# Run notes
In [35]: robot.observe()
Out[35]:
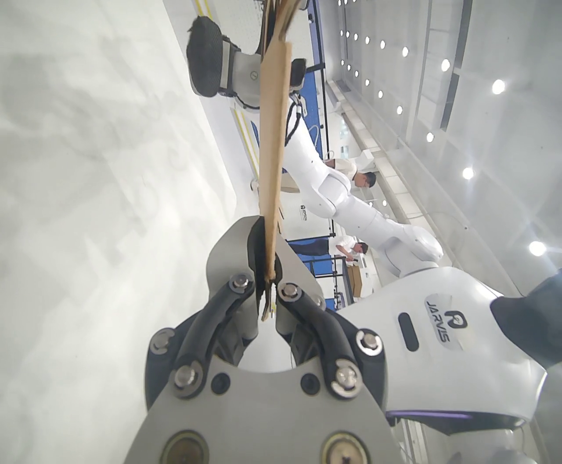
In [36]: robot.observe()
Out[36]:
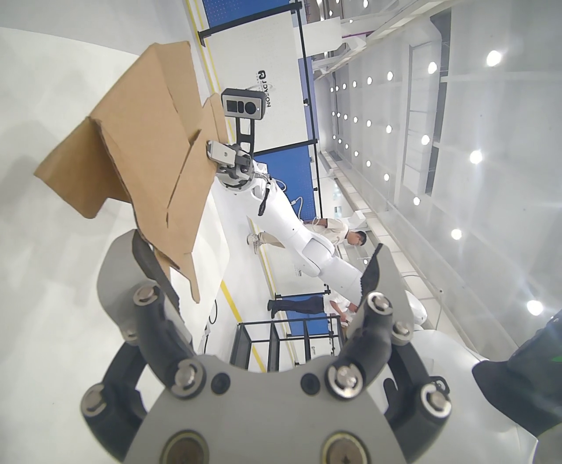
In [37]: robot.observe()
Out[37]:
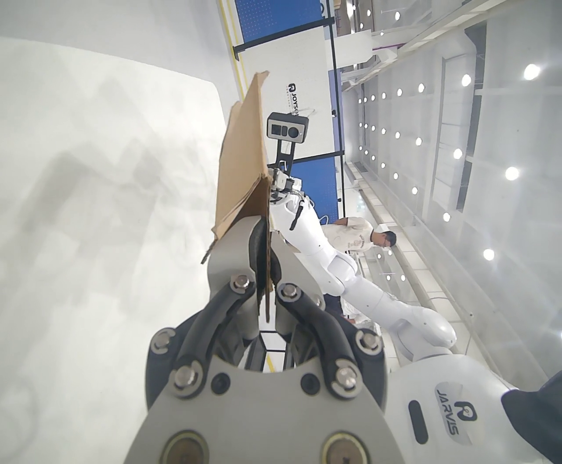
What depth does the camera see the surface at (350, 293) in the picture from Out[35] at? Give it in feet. Around 6.5 ft.
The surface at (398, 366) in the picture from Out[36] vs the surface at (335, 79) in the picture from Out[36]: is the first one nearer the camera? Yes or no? Yes.
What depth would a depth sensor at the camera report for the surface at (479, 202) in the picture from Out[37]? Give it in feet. Around 11.3 ft.
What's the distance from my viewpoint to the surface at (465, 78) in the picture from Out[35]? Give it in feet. Around 10.0 ft.
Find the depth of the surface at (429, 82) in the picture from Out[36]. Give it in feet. Around 11.1 ft.
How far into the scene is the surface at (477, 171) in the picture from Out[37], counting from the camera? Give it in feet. Around 11.1 ft.
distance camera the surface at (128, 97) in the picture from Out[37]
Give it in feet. Around 0.9 ft.
